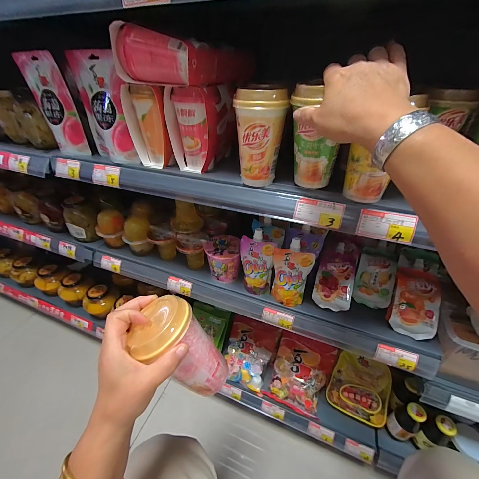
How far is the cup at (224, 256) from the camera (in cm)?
61.7
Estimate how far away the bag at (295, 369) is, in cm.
74.7
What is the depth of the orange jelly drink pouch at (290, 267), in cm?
52.1
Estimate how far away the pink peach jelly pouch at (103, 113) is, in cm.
47.1
